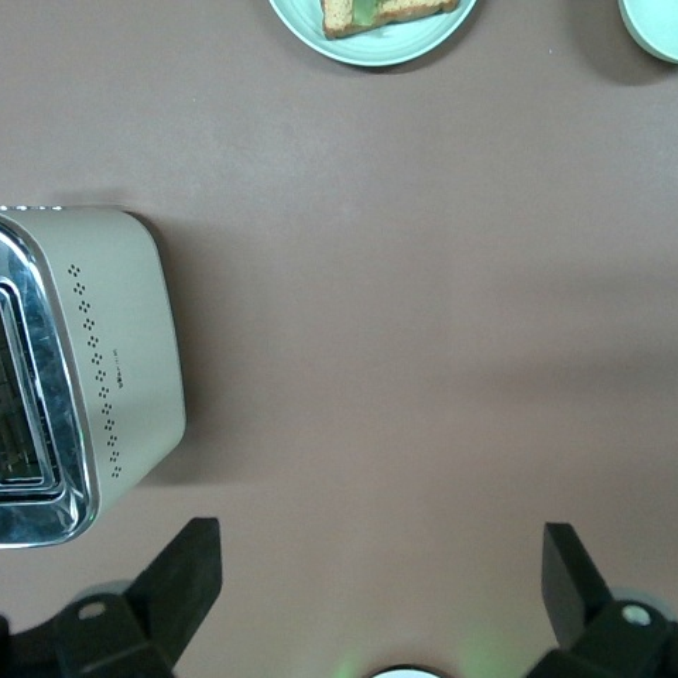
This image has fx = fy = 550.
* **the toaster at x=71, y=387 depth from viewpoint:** 0.380 meters
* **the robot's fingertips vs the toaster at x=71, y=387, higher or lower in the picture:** lower
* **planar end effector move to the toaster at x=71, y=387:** 0.232 meters to the left, then 0.013 meters up
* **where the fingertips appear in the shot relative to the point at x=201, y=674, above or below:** above
